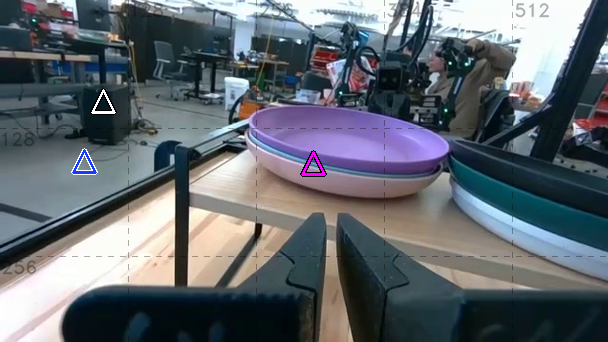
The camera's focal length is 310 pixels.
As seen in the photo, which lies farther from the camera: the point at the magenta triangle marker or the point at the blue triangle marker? The point at the blue triangle marker.
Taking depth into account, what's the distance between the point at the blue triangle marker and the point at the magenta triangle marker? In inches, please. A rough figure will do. 134 in.
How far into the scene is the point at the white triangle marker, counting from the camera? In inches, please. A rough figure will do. 129 in.
